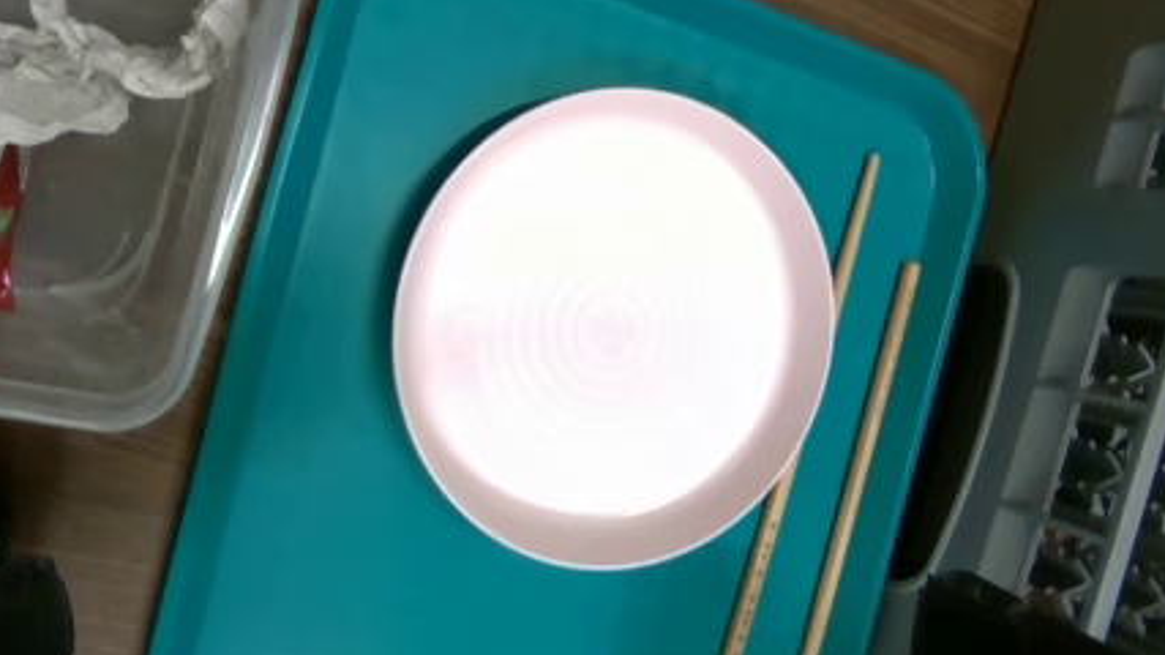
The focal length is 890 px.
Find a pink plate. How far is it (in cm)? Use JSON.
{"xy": [615, 312], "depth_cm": 35.7}
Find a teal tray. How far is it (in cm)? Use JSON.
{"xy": [377, 650], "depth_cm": 34.2}
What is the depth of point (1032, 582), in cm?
35.8
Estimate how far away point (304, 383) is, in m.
0.326
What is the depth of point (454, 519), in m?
0.347
